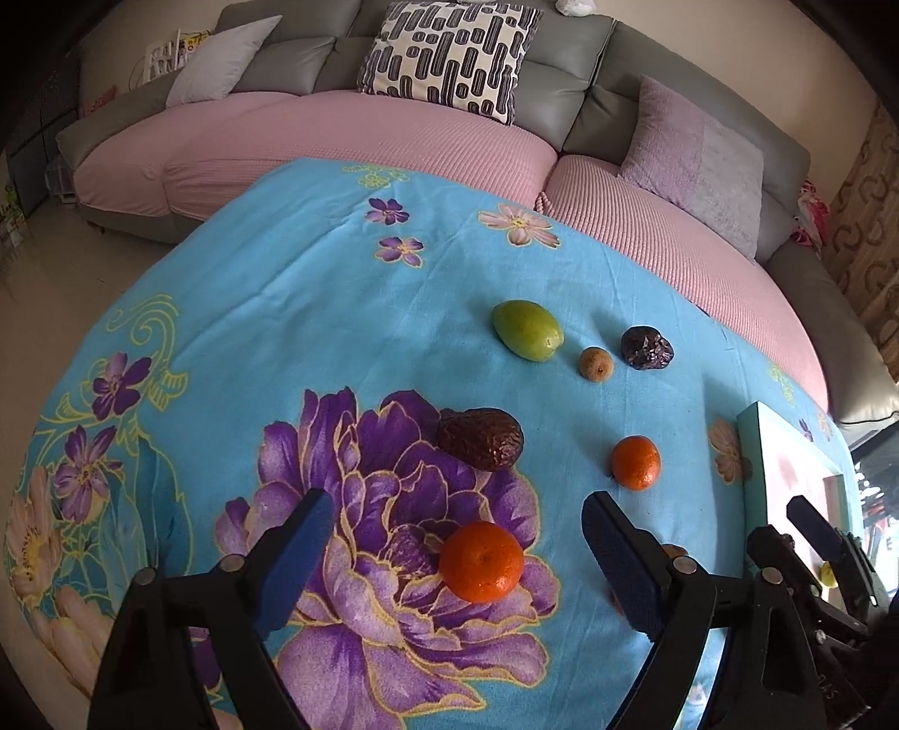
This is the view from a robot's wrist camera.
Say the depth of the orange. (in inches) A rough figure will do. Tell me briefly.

It's roughly 5 in from the lens.

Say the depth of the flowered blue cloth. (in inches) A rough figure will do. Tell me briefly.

It's roughly 8 in from the lens.

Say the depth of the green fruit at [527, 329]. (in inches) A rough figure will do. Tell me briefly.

It's roughly 9 in from the lens.

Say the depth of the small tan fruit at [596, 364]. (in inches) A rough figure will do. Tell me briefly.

It's roughly 9 in from the lens.

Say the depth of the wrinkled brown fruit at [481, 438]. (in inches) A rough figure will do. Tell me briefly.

It's roughly 6 in from the lens.

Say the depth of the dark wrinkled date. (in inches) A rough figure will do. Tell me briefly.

It's roughly 9 in from the lens.

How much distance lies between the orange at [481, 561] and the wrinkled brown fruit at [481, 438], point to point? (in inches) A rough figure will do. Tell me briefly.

Just about 2 in.

